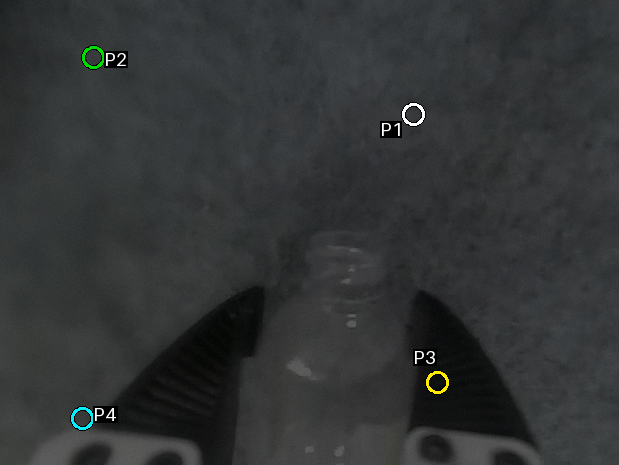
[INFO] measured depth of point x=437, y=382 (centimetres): 9
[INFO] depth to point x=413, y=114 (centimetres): 12
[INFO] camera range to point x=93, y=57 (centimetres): 11
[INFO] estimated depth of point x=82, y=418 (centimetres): 14
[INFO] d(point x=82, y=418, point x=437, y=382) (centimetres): 11
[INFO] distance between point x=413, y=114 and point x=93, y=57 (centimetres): 8
